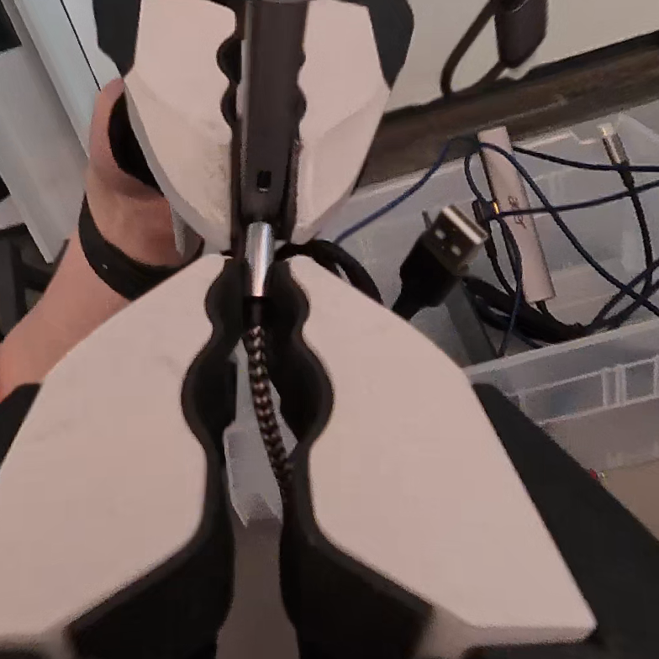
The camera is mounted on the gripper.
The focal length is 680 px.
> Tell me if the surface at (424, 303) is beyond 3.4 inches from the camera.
Yes.
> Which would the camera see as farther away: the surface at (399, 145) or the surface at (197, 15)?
The surface at (399, 145).
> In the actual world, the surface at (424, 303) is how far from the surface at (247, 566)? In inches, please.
Approx. 9.8 inches.
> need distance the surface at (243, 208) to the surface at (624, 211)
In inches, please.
Approx. 16.6 inches.
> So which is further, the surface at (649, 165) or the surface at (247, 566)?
The surface at (649, 165).
